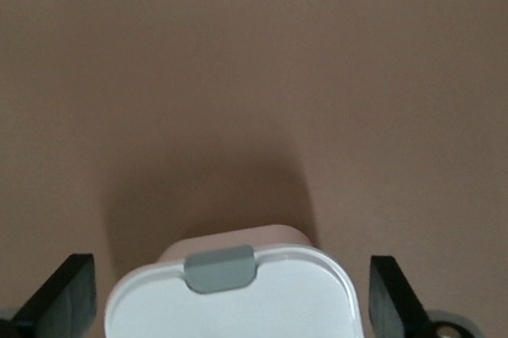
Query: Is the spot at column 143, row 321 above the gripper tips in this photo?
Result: No.
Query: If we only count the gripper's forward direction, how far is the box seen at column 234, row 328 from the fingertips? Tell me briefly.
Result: About 10.0 inches.
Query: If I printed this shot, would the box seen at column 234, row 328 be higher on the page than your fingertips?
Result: No.
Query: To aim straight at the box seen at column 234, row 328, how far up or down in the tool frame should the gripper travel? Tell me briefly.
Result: 6.7 inches down.
